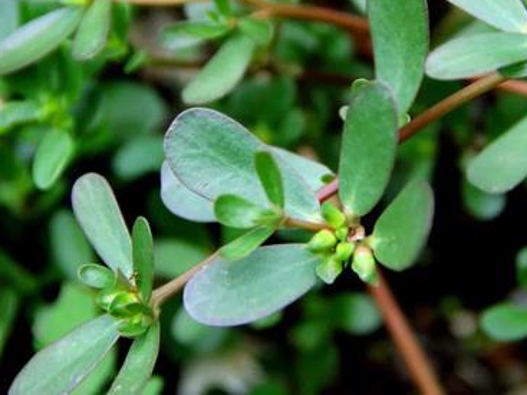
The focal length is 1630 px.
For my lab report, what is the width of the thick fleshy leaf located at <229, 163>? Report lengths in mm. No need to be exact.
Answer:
10 mm
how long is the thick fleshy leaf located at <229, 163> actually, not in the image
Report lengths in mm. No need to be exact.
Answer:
22 mm
